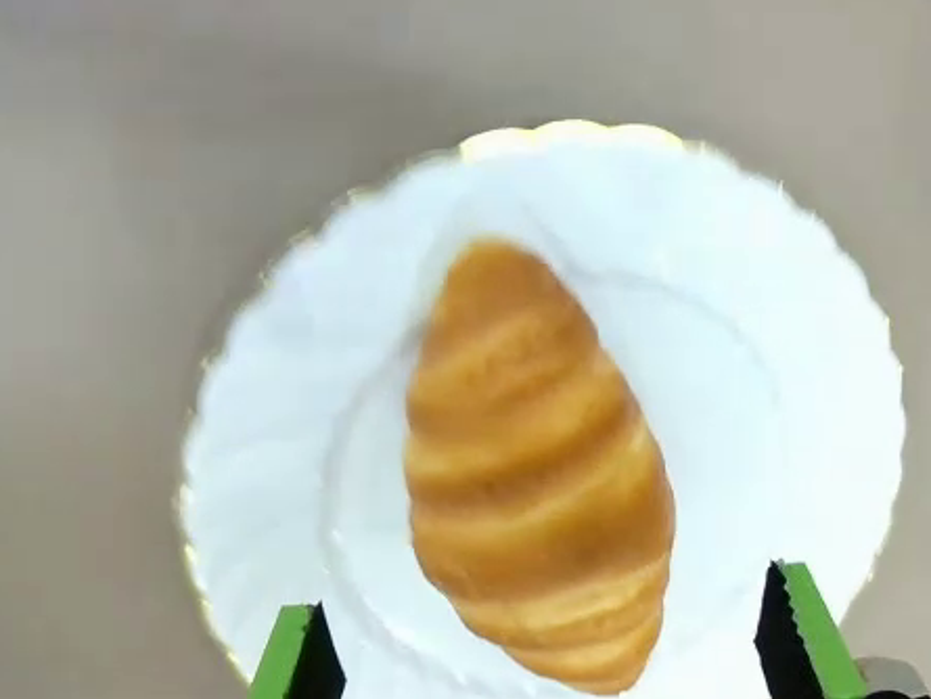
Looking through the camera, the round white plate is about 0.208 m away.
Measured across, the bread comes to 0.064 m.
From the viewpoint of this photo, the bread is 0.175 m away.
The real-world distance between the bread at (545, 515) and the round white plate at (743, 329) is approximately 0.083 m.
